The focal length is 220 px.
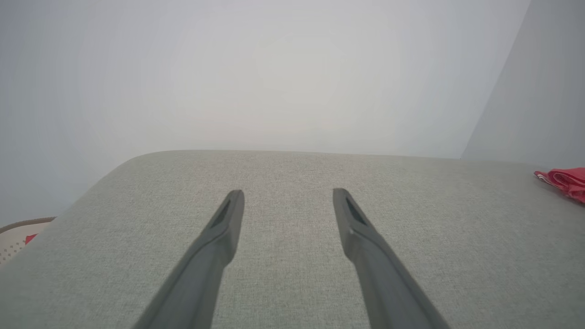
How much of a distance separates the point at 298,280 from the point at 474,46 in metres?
0.770

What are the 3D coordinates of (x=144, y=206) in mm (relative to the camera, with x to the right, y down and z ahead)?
(-213, 73, 318)

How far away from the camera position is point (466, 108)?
0.688m

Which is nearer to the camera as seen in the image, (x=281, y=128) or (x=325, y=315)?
(x=325, y=315)

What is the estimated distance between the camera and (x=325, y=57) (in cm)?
59.4

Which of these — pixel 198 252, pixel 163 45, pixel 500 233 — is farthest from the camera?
pixel 163 45

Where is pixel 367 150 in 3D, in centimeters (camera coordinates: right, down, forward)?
(25.1, -2.0, 73.5)

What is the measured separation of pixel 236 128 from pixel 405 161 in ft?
1.516

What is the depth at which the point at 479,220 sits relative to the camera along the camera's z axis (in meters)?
0.311

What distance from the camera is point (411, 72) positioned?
0.628 meters

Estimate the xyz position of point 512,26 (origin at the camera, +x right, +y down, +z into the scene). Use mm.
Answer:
(613, -360, 579)

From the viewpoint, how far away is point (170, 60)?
0.567 m

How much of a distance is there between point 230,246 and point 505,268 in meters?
0.333

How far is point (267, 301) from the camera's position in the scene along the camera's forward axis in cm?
20.7

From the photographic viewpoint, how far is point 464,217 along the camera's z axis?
0.314m

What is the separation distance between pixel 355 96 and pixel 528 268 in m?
0.517

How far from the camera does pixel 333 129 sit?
2.272 feet

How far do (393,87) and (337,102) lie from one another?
167 mm

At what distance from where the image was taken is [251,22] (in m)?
0.538

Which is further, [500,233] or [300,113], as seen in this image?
[300,113]

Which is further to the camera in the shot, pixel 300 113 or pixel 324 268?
pixel 300 113

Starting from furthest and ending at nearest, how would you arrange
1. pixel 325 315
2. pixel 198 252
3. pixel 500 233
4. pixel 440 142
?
1. pixel 440 142
2. pixel 500 233
3. pixel 325 315
4. pixel 198 252

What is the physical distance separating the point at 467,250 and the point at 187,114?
680mm
